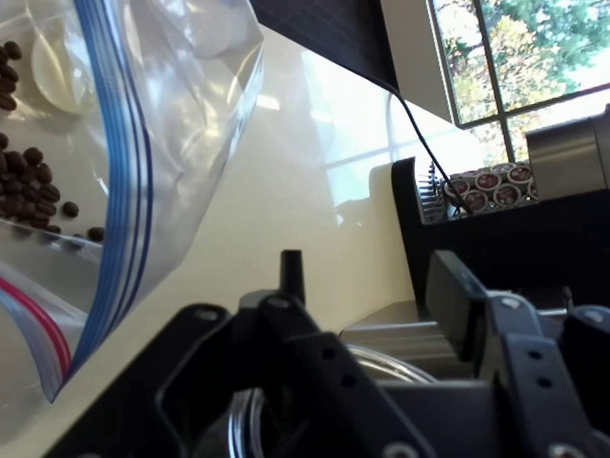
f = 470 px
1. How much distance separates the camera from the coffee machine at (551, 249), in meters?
The camera is 0.693 meters from the coffee machine at (551, 249).
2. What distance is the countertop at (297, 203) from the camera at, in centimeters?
Roughly 48.6 centimeters from the viewpoint.
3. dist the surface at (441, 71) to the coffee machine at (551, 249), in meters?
It comes to 3.786 meters.
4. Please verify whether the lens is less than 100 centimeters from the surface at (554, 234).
Yes
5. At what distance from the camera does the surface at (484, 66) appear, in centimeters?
About 411.2 centimeters.
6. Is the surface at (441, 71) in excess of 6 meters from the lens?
No
